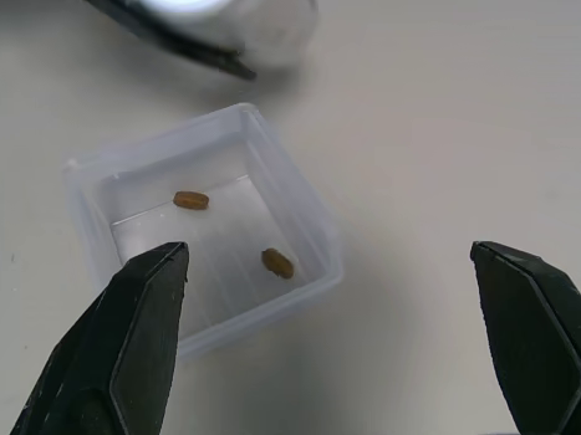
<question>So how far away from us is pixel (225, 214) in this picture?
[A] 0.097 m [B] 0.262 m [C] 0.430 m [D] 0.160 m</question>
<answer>B</answer>
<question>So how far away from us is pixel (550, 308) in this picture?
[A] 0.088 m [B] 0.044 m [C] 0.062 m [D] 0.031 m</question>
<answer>A</answer>
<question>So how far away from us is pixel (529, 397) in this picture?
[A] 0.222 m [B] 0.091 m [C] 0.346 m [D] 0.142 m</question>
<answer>B</answer>
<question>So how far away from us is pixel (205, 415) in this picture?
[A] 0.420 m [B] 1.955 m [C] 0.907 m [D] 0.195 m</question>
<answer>D</answer>
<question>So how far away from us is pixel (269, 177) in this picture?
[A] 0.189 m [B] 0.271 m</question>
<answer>B</answer>
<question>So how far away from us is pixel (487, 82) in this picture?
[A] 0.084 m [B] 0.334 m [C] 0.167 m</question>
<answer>B</answer>
